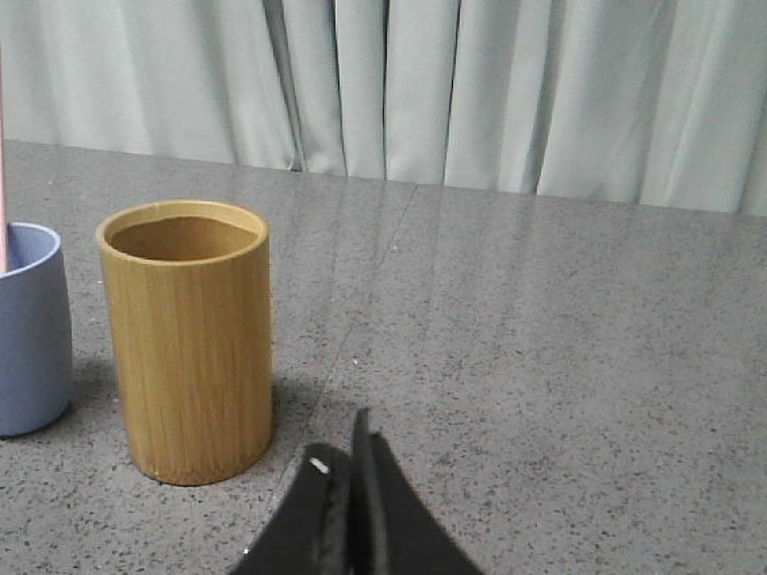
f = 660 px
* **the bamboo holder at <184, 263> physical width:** 8 centimetres
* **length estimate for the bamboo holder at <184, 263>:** 15 centimetres
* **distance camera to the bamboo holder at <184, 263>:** 29 centimetres
